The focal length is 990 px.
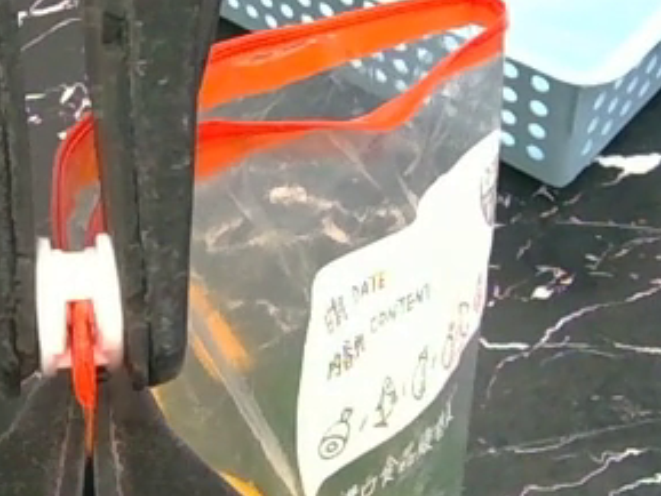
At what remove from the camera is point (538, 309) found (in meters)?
0.467

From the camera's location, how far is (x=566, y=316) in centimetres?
46.4

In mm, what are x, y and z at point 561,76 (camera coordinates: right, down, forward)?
(89, -69, 429)

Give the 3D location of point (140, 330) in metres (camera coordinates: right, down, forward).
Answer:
(-0.021, 0.009, 0.106)

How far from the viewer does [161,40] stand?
0.098 m

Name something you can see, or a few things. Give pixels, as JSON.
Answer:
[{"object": "zipper", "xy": [323, 60]}, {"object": "zip-top bag", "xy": [323, 252]}]

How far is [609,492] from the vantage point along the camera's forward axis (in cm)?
41.8

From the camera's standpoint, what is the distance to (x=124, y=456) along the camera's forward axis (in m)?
0.100

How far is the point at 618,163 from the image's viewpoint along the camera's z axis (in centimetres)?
50.9

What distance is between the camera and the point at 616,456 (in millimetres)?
427

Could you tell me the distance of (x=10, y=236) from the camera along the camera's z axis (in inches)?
3.90
